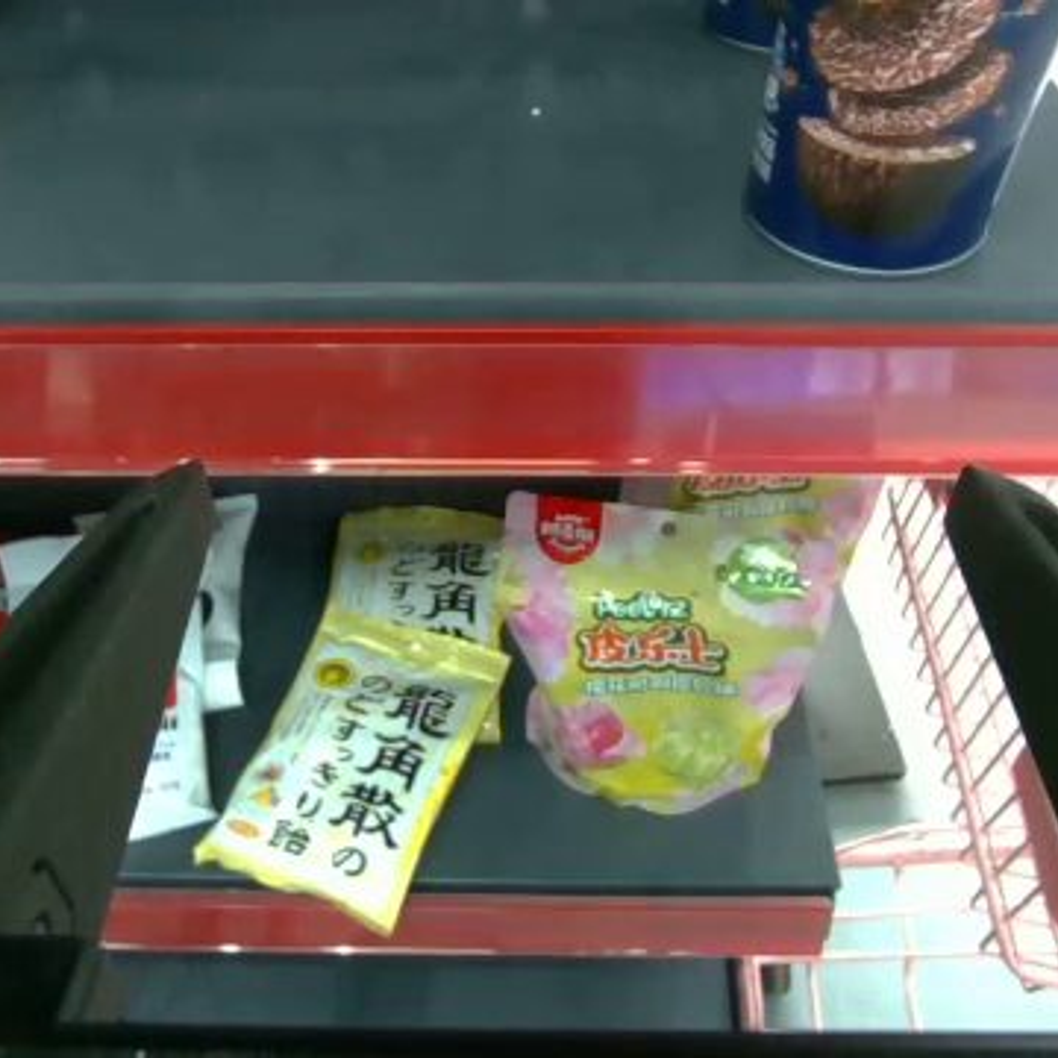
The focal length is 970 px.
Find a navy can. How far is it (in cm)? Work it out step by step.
Position in the image: (906, 77)
Endpoints: (766, 99), (1015, 145)
Size in the image = sqrt((1015 - 766)**2 + (145 - 99)**2) = 253 px
Actual size ~ 5.8 cm
Depth = focal length * actual size / size in the image = 970 * 5.8 / 253 = 22.2 cm
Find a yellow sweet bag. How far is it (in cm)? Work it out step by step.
Position in the image: (345, 783)
Endpoints: (294, 889), (408, 630)
Size in the image = sqrt((408 - 294)**2 + (889 - 630)**2) = 283 px
Actual size ~ 18.0 cm
Depth = focal length * actual size / size in the image = 970 * 18.0 / 283 = 61.7 cm
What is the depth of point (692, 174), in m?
0.283
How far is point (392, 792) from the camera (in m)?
0.585
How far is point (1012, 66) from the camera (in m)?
0.210
